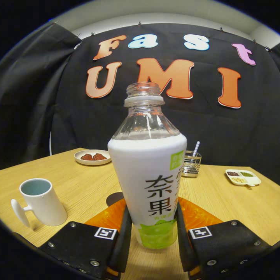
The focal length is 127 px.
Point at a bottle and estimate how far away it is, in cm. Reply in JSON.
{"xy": [147, 171], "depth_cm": 7.5}
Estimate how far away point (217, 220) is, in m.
0.078
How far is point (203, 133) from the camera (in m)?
0.619
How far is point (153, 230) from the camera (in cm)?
9.7
